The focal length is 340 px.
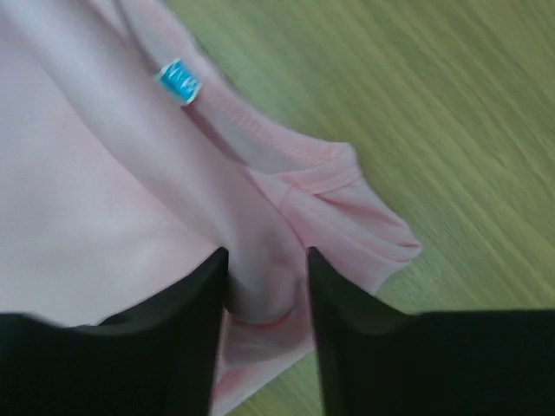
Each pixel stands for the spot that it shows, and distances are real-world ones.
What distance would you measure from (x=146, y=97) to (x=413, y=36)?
125 mm

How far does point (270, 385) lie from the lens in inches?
7.41

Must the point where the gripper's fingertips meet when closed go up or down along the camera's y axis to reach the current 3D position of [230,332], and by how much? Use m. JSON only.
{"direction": "down", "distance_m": 0.042}

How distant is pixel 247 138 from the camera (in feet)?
0.543

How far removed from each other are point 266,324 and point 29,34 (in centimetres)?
17.7

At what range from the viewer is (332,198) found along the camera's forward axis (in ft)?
0.535

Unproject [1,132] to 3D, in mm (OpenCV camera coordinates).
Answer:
(-145, -41, 176)

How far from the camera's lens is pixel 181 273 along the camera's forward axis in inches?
6.80

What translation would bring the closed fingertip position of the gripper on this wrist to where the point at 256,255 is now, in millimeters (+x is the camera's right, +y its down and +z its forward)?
(-5, 1, 9)

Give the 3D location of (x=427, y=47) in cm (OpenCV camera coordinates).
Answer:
(6.8, -7.5, 15.5)

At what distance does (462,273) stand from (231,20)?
16.8 centimetres

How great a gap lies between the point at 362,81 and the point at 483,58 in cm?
5.5

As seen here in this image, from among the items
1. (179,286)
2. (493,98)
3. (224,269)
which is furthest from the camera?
(493,98)

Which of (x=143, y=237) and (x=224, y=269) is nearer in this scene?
(x=224, y=269)

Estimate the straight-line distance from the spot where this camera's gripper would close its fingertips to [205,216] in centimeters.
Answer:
3.3

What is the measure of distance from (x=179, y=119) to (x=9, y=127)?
97 mm

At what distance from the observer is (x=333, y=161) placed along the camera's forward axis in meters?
0.161

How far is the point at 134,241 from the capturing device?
174 mm

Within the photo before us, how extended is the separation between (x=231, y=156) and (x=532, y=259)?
154 mm

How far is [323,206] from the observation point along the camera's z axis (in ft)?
0.535

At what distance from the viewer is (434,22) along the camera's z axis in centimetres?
15.3

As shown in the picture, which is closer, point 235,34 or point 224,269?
point 224,269

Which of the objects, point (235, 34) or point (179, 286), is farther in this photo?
point (235, 34)

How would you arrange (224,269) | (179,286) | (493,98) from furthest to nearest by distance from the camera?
1. (493,98)
2. (224,269)
3. (179,286)

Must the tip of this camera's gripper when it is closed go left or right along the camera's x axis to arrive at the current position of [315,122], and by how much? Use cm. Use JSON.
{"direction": "right", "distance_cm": 2.3}

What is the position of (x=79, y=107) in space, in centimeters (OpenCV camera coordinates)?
(-9.6, -4.9, 16.1)

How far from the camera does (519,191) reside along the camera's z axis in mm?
158
